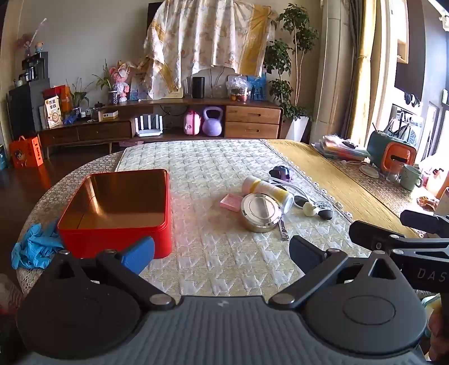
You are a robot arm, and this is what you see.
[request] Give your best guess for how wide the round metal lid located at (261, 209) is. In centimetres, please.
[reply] about 7.2 centimetres
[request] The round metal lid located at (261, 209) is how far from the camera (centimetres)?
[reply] about 36.4 centimetres
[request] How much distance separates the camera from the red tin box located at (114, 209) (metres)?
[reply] about 0.386 metres
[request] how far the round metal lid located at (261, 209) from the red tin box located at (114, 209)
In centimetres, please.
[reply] about 28.7 centimetres
